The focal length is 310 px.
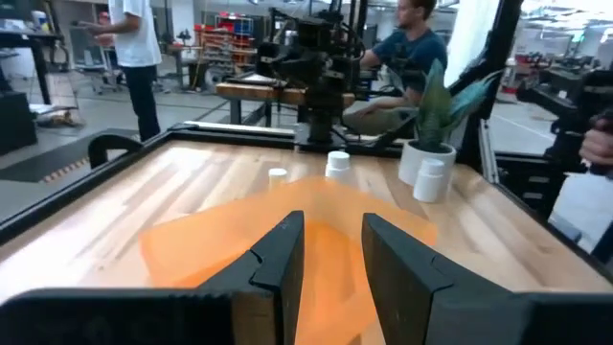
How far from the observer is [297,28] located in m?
0.556

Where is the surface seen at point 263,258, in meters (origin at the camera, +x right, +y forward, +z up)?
(-0.010, 0.072, -0.019)

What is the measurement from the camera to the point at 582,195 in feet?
8.457

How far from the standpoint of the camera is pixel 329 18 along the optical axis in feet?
1.907

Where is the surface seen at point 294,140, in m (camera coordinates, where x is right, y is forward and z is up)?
(-0.036, 0.772, 0.087)

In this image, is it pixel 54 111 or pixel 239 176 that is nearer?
pixel 239 176

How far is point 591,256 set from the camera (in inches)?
16.41

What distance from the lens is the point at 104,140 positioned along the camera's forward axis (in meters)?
0.638

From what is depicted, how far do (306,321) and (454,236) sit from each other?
272mm

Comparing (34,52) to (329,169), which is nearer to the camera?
(329,169)

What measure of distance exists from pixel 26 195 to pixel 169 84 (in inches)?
122.03

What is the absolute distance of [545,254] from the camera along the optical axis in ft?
1.403

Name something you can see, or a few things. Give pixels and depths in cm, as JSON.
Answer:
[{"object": "table", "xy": [215, 177], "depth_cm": 58.6}]

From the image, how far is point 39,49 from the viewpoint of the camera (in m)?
3.528

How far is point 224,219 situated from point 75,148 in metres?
3.479

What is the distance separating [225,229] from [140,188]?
0.243 metres

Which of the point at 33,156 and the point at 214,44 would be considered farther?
the point at 214,44

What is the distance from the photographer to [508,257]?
1.362 ft
